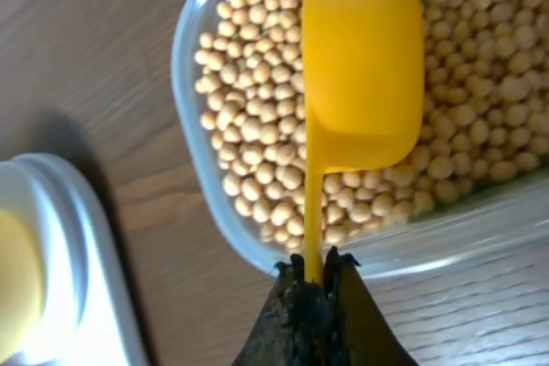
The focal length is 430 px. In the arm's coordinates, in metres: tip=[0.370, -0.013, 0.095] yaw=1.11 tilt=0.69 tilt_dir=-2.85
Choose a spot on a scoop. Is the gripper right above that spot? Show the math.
Scoop: pixel (364, 26)
Spot straight below the gripper: (363, 269)
Error right in the picture ≈ 0.009 m
Error up in the picture ≈ 0.065 m
Picture right, in the arm's axes = (cos(yaw), sin(yaw)) = (cos(1.11), sin(1.11)) = (0.445, 0.896)
Picture up, in the arm's axes = (-sin(yaw), cos(yaw)) = (-0.896, 0.445)
Move = error right × picture right + error up × picture up = 0.009 × (0.445, 0.896) + 0.065 × (-0.896, 0.445) = (-0.054, 0.037) m
Goal = tip + move = (0.370, -0.013) + (-0.054, 0.037) = (0.316, 0.024) m
Length of the move = √((-0.054)² + 0.037²) = 0.065 m
Lined up (within 0.02 m)? 0.065 ≥ 0.02, so no
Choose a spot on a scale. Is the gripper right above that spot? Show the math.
Scale: pixel (82, 349)
Spot straight below the gripper: (363, 269)
Error right in the picture ≈ -0.218 m
Error up in the picture ≈ -0.091 m
Picture right, in the arm's axes = (cos(yaw), sin(yaw)) = (cos(1.11), sin(1.11)) = (0.445, 0.896)
Picture up, in the arm's axes = (-sin(yaw), cos(yaw)) = (-0.896, 0.445)
Move = error right × picture right + error up × picture up = -0.218 × (0.445, 0.896) + (-0.091) × (-0.896, 0.445) = (-0.015, -0.236) m
Goal = tip + move = (0.370, -0.013) + (-0.015, -0.236) = (0.355, -0.249) m
Length of the move = √((-0.015)² + (-0.236)²) = 0.236 m
Lined up (within 0.02 m)? 0.236 ≥ 0.02, so no
